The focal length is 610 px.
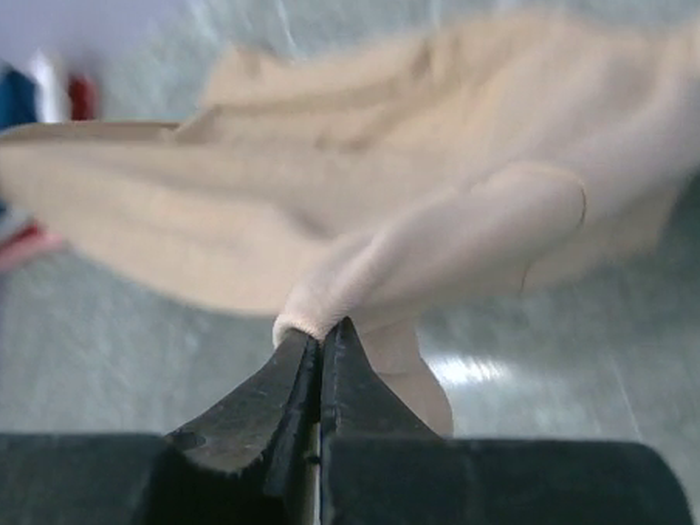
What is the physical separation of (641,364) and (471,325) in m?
0.121

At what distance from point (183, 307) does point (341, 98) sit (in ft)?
0.936

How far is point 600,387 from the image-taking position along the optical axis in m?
0.404

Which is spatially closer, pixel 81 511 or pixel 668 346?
pixel 81 511

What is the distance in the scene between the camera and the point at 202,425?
8.3 cm

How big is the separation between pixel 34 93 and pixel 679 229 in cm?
78.0

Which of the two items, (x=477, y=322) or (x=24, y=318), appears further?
(x=24, y=318)

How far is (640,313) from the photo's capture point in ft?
1.312

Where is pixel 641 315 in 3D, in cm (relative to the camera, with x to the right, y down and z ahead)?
(19.2, 3.4, 39.9)

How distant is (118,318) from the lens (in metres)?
0.710

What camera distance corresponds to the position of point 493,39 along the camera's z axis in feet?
1.503

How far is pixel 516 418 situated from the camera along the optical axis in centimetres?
43.0

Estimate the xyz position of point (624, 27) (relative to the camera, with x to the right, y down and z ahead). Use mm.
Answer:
(202, -173, 444)

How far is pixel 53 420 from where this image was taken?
2.429 ft

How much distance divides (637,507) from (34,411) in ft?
2.828

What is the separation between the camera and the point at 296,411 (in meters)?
0.090

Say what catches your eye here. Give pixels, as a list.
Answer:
- tan shirt (350,189)

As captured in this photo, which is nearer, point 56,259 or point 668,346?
point 668,346
